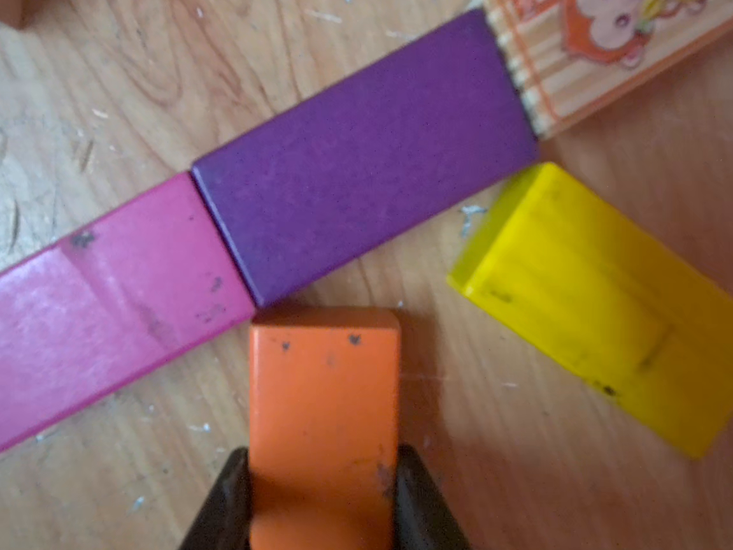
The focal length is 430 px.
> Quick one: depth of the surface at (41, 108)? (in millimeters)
~82 millimeters
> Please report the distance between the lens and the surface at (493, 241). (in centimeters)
~8.7 centimeters
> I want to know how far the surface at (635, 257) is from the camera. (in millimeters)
~90 millimeters
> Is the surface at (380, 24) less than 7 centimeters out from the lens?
Nope
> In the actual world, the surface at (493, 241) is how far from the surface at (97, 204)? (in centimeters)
~8.4 centimeters
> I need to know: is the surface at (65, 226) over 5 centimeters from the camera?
Yep
